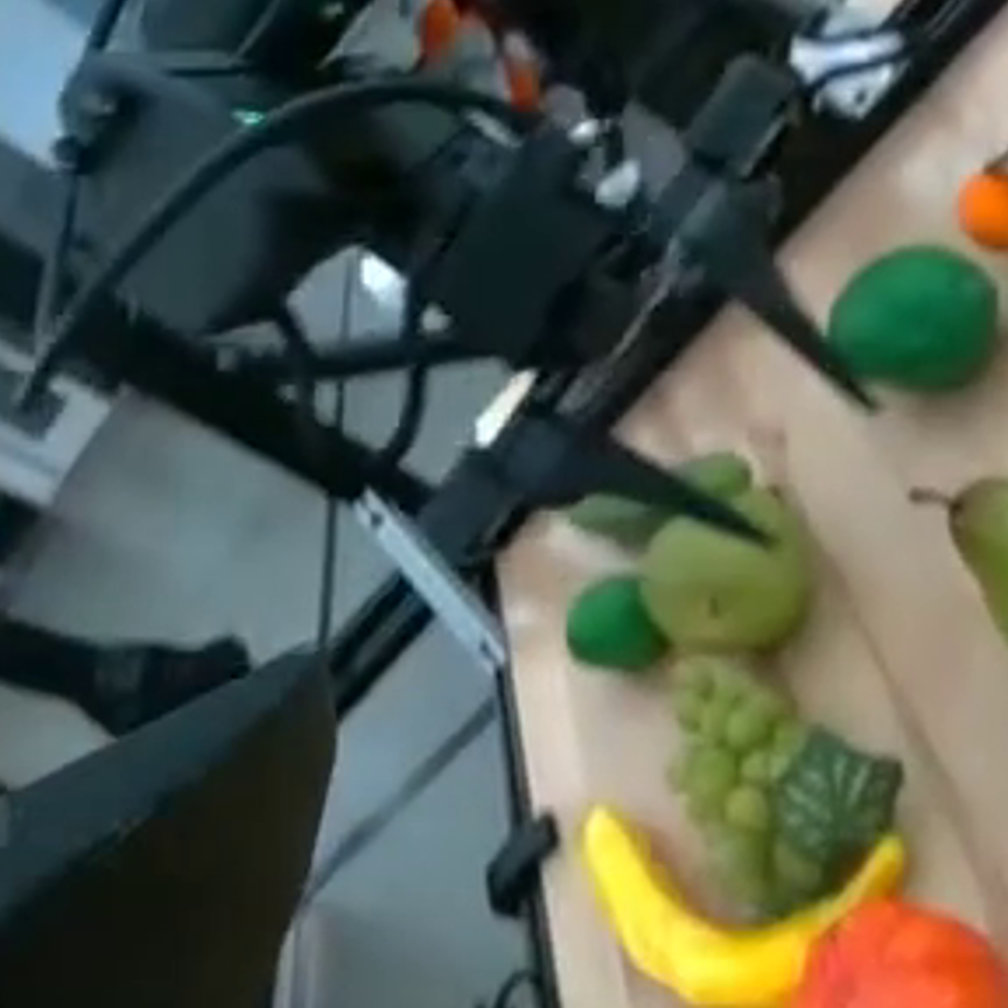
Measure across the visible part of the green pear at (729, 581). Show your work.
Physical size ≈ 8.1 cm
Endpoints: (648, 611), (809, 552)
Size in pixels = √((809 - 648)² + (611 - 552)²) = 171 px
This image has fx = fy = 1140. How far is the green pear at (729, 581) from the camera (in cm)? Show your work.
Distance from the camera = focal length × physical size / size in pixels = 1140 × 8.1 / 171 = 54.0 cm
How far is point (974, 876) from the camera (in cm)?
41.0
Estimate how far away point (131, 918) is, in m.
0.072
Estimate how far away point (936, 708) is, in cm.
46.1
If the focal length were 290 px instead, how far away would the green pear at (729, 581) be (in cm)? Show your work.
Distance from the camera = focal length × physical size / size in pixels = 290 × 8.1 / 171 = 13.7 cm
